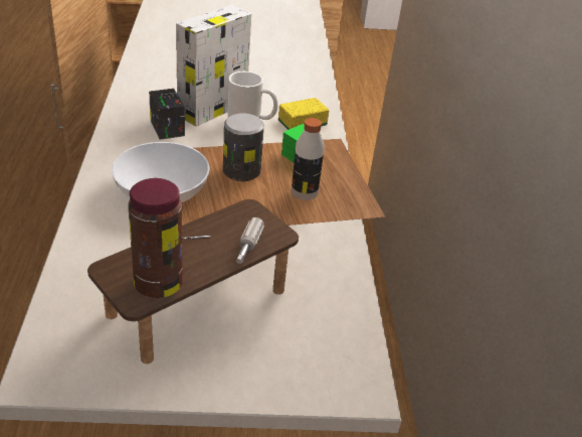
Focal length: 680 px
For the log: distance between the screwdriver at (249,238) and the mug at (248,95)?

roughly 0.50 m

For the log: distance between the bottle at (308,161) and the jar at (156,237)?

roughly 0.45 m

For the log: distance between the spot at (221,241) and the spot at (27,295)?

roughly 1.27 m

For the log: distance between the spot at (258,15) and the spot at (269,372)?

roughly 1.29 m

For the log: distance between the spot at (253,238) and the spot at (248,104)?

roughly 0.50 m

Estimate depth: the jar at (156,237).

roughly 0.82 m

